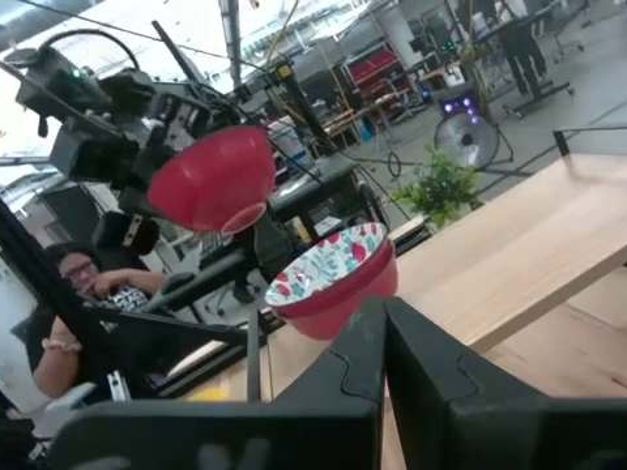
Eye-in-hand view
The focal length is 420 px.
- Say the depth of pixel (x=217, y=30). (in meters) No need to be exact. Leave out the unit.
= 3.44
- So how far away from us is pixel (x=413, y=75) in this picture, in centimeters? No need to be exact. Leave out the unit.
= 375
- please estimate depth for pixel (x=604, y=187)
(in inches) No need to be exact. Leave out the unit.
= 14
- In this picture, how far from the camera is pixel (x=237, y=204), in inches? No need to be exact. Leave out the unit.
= 16
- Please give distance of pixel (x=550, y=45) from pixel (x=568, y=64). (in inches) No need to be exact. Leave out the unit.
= 10
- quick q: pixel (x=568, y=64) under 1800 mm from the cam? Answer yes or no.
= No.
